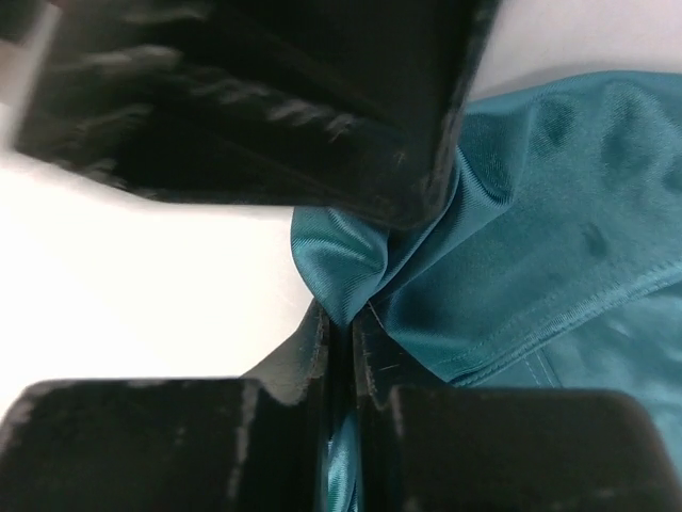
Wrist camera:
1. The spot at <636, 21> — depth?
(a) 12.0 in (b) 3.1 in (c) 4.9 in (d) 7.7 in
(c)
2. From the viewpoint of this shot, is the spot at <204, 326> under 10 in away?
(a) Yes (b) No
(a)
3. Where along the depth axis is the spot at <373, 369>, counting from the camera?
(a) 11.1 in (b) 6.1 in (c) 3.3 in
(c)
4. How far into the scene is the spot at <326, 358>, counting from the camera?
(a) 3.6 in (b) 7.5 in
(a)
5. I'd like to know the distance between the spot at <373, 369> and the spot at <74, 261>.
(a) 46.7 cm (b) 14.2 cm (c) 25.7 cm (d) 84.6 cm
(b)
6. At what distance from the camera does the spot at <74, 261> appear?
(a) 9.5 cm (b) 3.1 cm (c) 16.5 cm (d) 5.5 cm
(c)
